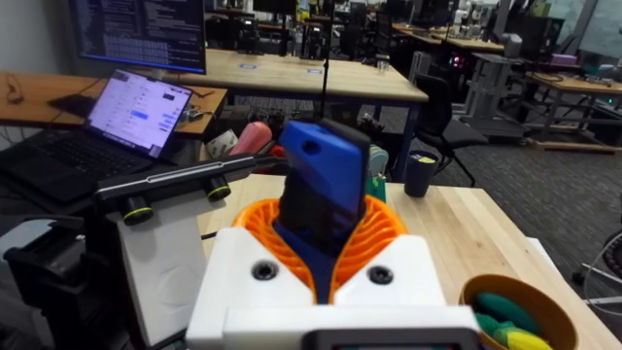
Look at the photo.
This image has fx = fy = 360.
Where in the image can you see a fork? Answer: Fork not found.
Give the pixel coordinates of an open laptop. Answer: [117, 122]
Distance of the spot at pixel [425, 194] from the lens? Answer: 88.6 cm.
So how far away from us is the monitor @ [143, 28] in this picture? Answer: 144.2 cm.
